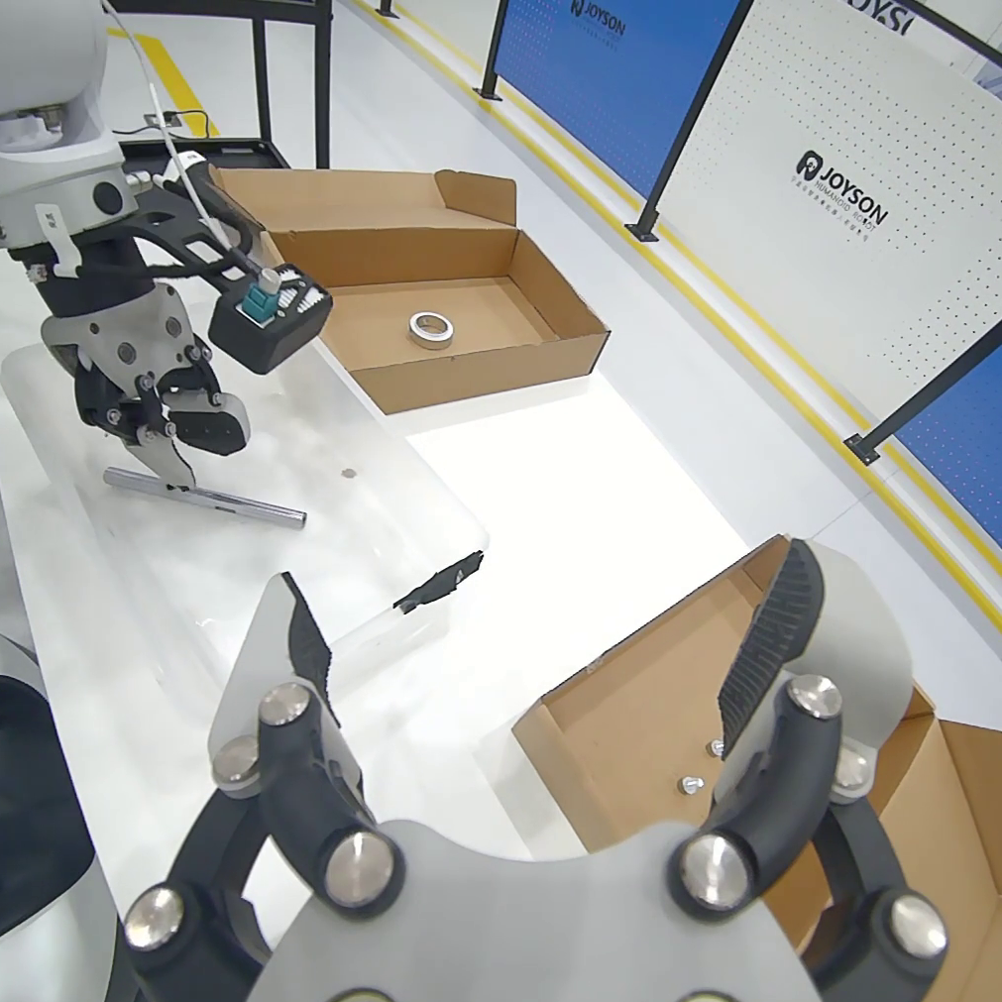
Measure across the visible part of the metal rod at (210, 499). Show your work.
Actual size: about 15.4 cm
Endpoints: (103, 474), (306, 522)
Size in pixels = sqrt((306 - 103)^2 + (522 - 474)^2) = 209 px
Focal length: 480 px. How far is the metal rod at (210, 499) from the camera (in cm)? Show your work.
Depth = focal length * actual size / size in pixels = 480 * 15.4 / 209 = 35.4 cm
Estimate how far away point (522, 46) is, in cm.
214.6
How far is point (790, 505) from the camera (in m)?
1.559
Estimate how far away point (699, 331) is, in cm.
190.2
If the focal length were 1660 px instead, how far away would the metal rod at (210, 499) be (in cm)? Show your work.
Depth = focal length * actual size / size in pixels = 1660 * 15.4 / 209 = 122.3 cm
